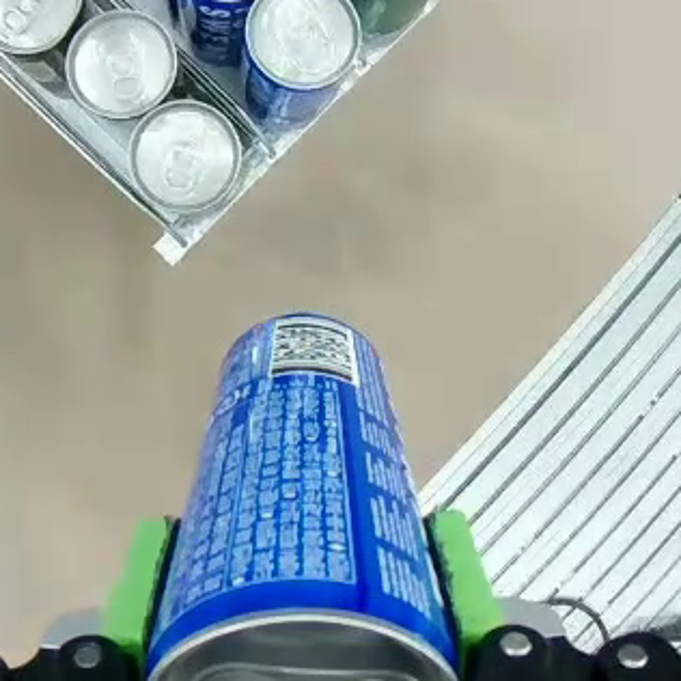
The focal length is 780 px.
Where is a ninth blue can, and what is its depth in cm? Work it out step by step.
Location: (304, 24)
Edges: (246, 52), (358, 52)
Size in the image = 358 - 246 = 112 px
Actual size ≈ 5.0 cm
Depth = focal length * actual size / size in the image = 780 * 5.0 / 112 = 34.8 cm
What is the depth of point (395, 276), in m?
0.49
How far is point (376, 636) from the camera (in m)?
0.10
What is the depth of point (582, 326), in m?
0.66
